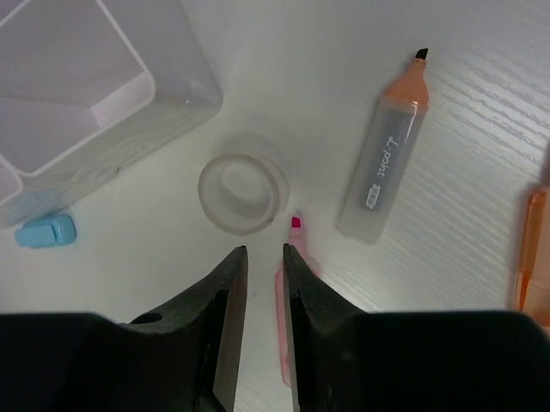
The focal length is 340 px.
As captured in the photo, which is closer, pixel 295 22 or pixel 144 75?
pixel 295 22

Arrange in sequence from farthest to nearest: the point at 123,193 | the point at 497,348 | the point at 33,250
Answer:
the point at 33,250 > the point at 123,193 > the point at 497,348

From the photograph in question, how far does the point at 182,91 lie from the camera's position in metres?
0.16

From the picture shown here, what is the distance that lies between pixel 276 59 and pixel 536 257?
0.17m

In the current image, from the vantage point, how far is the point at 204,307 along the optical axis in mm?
81

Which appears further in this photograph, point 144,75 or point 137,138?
point 144,75

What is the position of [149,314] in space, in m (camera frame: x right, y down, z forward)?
(-0.029, 0.024, 0.078)

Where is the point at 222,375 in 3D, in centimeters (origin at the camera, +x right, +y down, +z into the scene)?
(-1.6, 4.8, 9.6)

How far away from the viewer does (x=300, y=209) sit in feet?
0.68

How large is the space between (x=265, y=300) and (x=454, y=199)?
0.13m

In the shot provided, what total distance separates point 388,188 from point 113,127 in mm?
138

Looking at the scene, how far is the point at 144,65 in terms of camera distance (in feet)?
0.44

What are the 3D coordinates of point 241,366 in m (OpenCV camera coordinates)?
(-0.025, 0.113, 0.243)

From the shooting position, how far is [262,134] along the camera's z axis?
0.20m

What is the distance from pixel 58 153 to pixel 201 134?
0.08 m

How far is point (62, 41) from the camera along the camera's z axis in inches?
6.05

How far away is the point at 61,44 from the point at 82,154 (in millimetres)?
51

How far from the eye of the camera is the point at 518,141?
6.54 inches

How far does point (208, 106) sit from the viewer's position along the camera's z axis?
0.19 metres

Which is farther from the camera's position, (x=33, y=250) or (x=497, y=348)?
(x=33, y=250)

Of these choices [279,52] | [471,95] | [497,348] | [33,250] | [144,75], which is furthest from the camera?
[33,250]

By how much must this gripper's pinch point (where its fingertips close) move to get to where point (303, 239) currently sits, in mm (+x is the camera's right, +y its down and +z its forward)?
(22, -1, 58)

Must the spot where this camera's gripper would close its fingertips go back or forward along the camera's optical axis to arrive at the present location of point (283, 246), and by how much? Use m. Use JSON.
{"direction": "forward", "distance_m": 0.062}

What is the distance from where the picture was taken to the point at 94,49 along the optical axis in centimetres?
16.9

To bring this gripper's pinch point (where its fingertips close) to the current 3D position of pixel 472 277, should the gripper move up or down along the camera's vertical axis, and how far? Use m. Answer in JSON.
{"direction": "down", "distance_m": 0.019}

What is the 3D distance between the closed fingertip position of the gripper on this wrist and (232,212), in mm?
73

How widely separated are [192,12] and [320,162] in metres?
0.12
